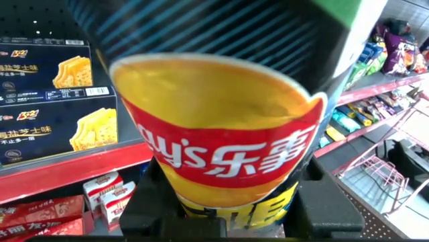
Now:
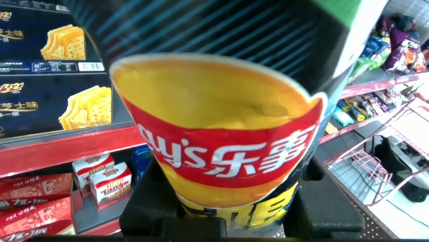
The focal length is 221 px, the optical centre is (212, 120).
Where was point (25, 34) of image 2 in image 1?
[39, 68]
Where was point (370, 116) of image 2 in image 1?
[377, 120]
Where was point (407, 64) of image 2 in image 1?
[407, 66]
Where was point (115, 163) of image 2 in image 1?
[124, 182]
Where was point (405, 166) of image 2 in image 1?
[423, 170]
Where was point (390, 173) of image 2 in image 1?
[406, 178]
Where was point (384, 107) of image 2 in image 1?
[391, 111]
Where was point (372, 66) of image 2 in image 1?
[370, 70]
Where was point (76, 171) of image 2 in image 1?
[87, 193]
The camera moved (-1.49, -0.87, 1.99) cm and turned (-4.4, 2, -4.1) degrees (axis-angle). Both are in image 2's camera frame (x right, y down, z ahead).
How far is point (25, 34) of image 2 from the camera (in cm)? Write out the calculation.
In image 1: (39, 68)
Lens distortion: small
Without the rotation = (39, 68) rotated by (4.4, -2, 4.1) degrees = (27, 35)
Parallax in x = 27 − 25 = 2 px, too small to triangulate
Estimated depth ≈ 37.5 cm
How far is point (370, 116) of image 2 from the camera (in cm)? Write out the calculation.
In image 1: (377, 120)
Lens distortion: small
Without the rotation = (377, 120) rotated by (4.4, -2, 4.1) degrees = (366, 114)
Parallax in x = 366 − 370 = -4 px, too small to triangulate
Estimated depth ≈ 139.8 cm
